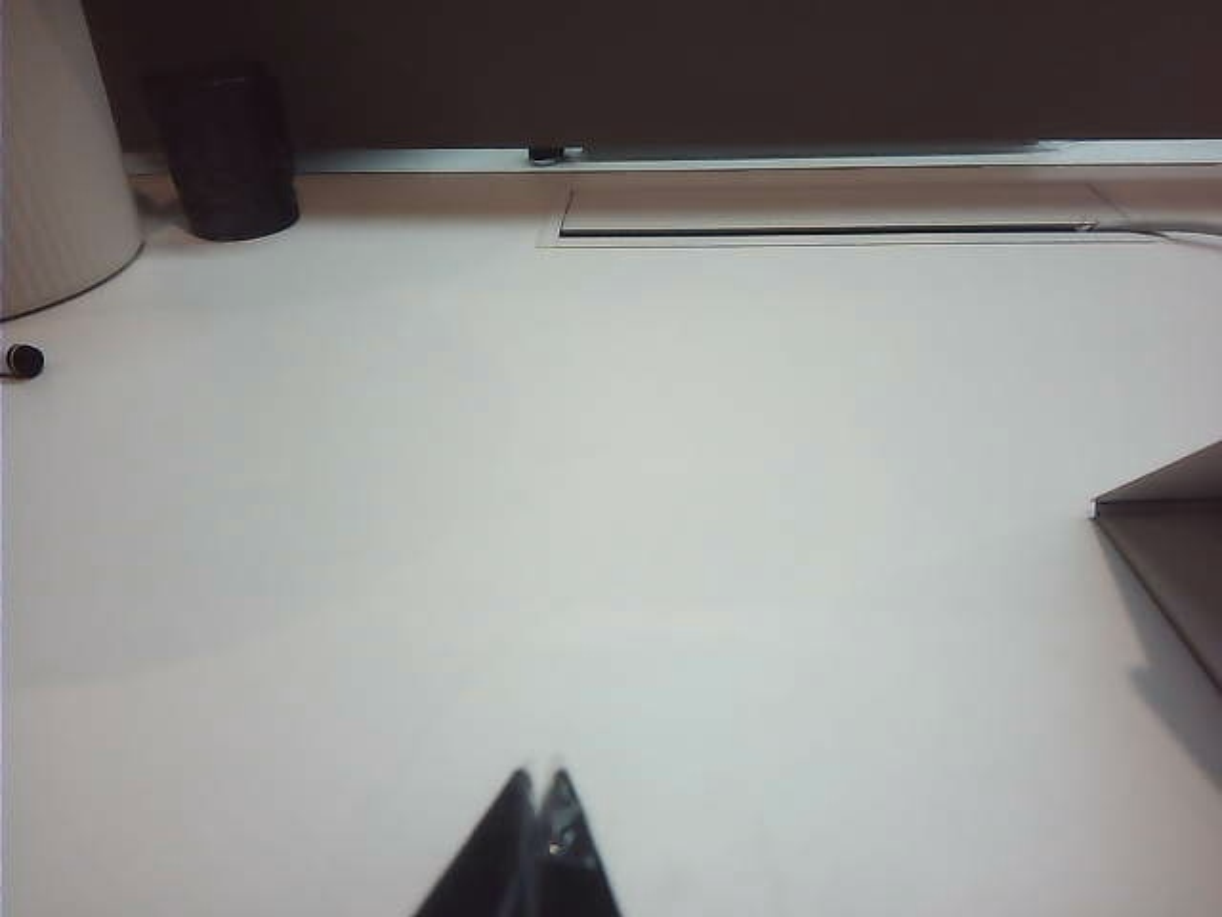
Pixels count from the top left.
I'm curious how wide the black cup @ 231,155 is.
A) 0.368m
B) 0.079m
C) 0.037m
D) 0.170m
B
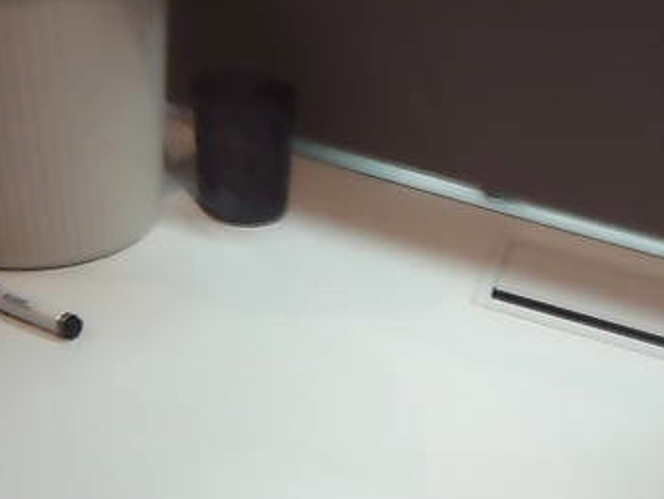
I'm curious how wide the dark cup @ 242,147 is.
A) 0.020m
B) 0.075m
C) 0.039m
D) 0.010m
B
